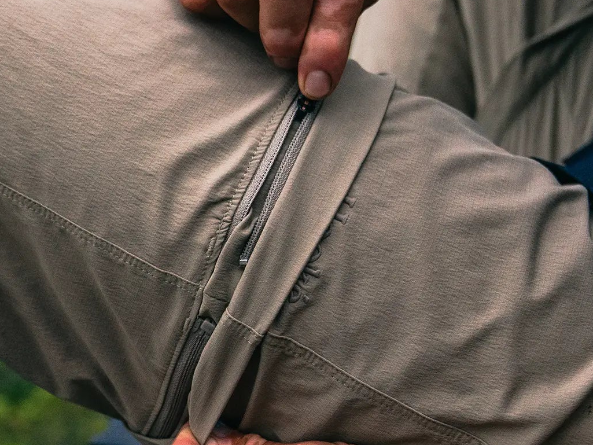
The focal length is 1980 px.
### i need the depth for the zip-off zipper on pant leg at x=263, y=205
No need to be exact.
118 centimeters

